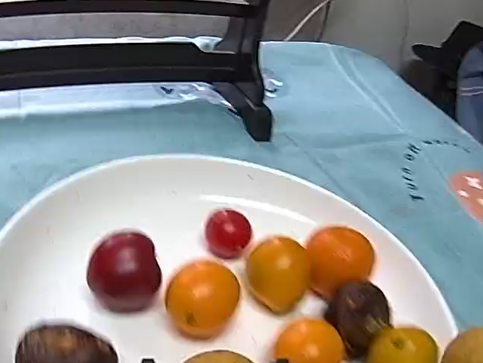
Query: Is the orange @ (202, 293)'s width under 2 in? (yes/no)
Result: Yes
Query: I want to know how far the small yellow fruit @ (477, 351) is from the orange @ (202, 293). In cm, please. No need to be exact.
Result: 13 cm
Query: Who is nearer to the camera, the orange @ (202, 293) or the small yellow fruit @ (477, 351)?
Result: The small yellow fruit
